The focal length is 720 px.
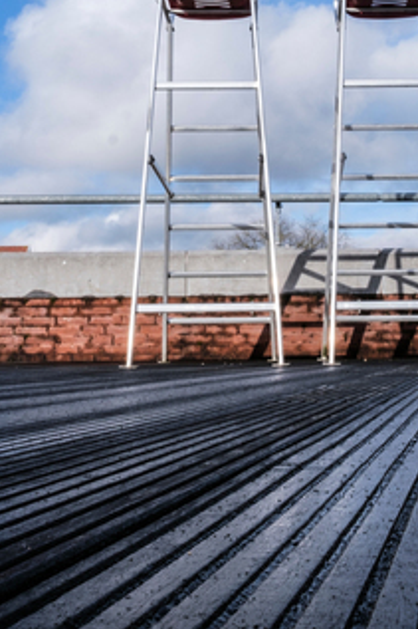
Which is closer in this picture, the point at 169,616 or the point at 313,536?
the point at 169,616

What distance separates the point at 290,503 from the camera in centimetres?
101

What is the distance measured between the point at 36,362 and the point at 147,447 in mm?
3885

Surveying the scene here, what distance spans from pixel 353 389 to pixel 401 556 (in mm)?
1755

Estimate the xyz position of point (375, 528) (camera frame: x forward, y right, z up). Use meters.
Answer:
(0.88, 0.19, -0.24)

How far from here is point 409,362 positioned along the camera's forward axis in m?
4.36

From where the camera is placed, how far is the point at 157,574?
2.51 ft

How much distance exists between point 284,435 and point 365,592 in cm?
87

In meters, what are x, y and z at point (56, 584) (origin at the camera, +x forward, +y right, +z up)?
(0.74, -0.14, -0.24)

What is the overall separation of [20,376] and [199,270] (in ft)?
5.71

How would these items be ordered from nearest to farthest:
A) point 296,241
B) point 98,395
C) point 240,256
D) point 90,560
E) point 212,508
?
point 90,560 < point 212,508 < point 98,395 < point 240,256 < point 296,241

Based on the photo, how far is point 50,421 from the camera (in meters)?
1.87

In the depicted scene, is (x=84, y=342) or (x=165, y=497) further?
(x=84, y=342)

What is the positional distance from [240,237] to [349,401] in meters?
17.8

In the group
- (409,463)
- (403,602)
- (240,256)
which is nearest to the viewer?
(403,602)

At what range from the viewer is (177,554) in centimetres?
82

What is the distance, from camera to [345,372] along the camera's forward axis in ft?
11.4

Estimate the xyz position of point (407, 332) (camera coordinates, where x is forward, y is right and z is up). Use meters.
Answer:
(4.87, 1.35, -0.11)

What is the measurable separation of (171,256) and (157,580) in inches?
168

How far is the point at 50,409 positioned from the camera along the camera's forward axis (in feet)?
6.97

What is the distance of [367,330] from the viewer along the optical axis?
16.0 ft

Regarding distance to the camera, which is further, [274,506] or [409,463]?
[409,463]

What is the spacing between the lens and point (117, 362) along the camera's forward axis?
5.09 m
